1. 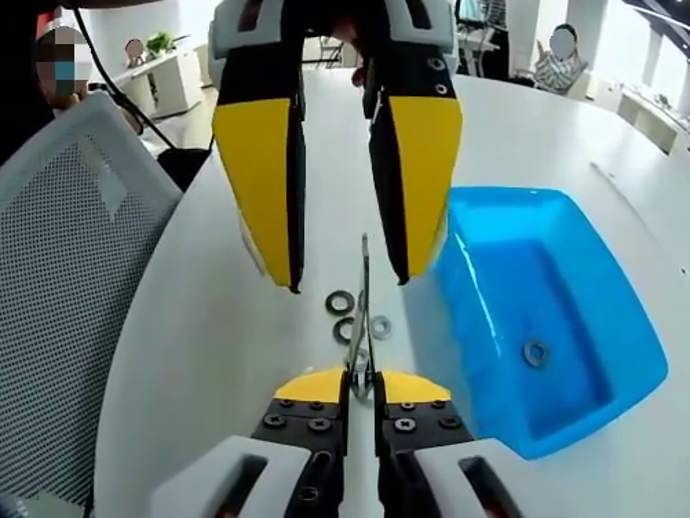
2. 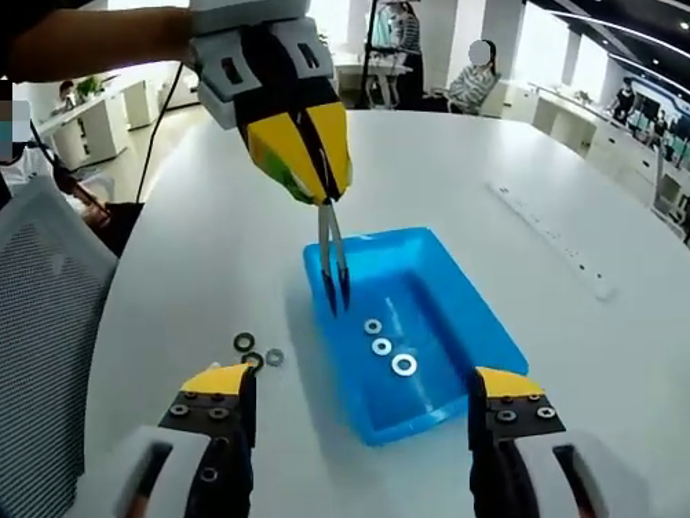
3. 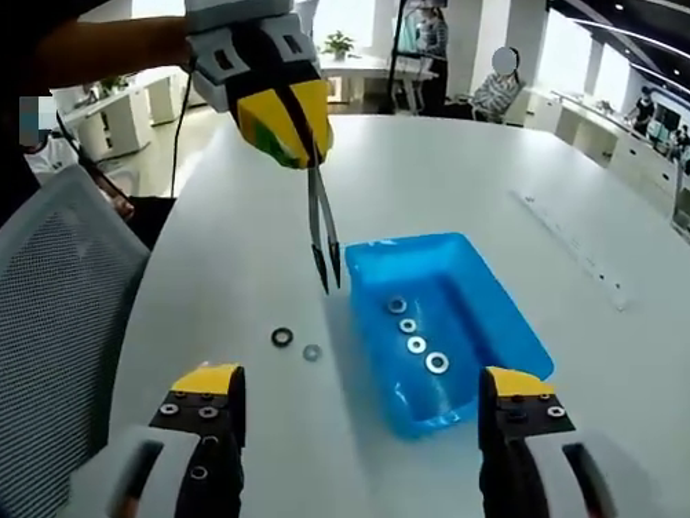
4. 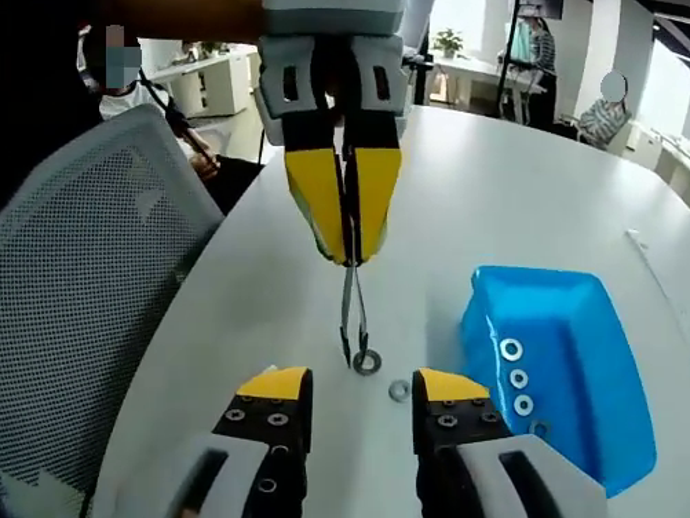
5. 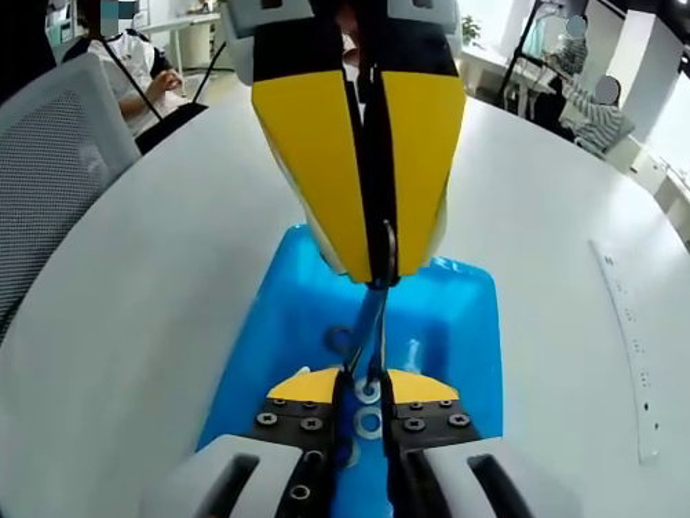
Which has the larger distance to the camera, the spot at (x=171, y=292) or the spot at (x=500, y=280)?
The spot at (x=500, y=280)
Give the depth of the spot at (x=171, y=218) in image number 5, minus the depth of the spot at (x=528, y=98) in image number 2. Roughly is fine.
-80 inches
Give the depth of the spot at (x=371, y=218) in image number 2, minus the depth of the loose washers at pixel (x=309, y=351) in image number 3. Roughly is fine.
5 inches
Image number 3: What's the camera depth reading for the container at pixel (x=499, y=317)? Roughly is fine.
Roughly 9 inches
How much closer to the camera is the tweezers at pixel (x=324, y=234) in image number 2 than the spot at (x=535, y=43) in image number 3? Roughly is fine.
99 inches
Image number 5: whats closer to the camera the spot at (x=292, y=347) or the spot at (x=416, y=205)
The spot at (x=416, y=205)
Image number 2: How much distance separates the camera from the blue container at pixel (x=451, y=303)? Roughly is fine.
Roughly 10 inches
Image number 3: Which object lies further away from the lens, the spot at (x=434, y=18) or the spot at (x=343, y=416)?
The spot at (x=434, y=18)
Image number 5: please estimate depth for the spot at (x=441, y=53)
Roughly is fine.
Roughly 2 inches
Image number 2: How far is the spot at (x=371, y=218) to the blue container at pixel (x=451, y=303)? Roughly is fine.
Roughly 7 inches
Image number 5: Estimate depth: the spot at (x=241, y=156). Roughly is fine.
Roughly 11 inches
